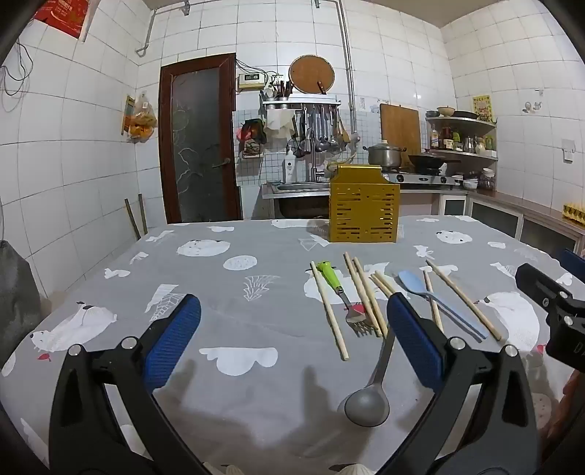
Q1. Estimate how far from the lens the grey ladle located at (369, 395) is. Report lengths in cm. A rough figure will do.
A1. About 13 cm.

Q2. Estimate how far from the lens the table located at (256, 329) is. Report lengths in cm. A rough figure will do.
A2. About 23 cm.

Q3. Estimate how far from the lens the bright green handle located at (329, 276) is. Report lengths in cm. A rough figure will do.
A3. About 34 cm.

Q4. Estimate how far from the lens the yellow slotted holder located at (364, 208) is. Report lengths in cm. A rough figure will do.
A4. About 45 cm.

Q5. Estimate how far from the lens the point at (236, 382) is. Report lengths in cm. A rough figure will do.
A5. About 16 cm.

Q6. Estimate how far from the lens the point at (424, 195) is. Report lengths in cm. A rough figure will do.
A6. About 135 cm.

